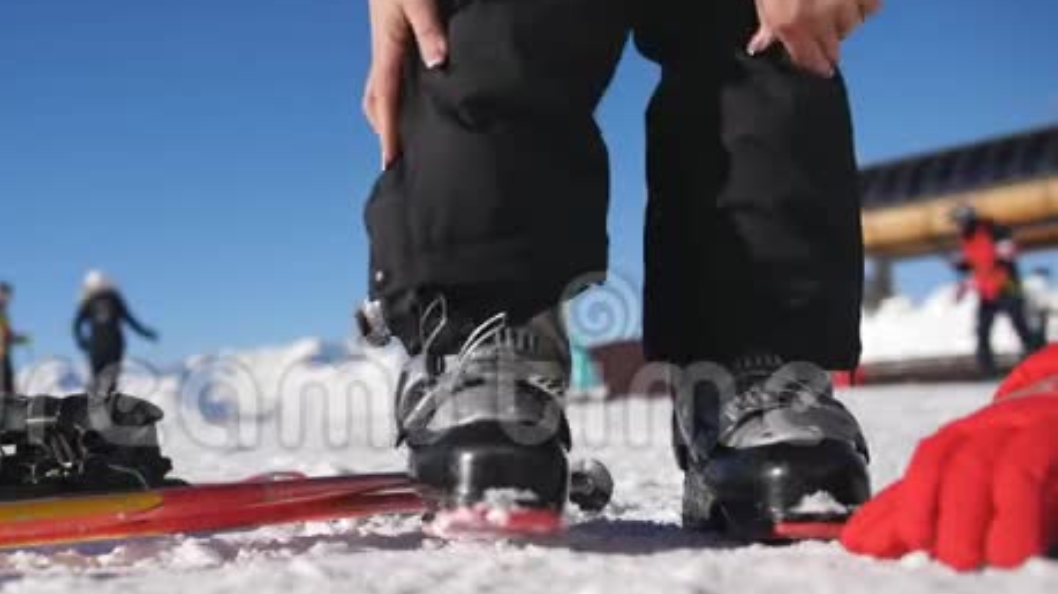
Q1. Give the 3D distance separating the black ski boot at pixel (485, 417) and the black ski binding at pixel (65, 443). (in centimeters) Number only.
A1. 36.3

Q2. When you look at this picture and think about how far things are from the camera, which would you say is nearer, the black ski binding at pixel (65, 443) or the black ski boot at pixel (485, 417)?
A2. black ski boot

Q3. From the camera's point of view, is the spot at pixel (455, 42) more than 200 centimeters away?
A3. No

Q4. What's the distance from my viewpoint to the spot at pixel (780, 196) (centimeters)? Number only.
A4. 87.9

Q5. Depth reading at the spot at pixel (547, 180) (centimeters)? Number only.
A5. 86.3

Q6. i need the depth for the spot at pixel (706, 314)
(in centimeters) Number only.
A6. 90.7

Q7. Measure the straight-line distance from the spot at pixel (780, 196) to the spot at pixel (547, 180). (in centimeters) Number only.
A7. 17.6

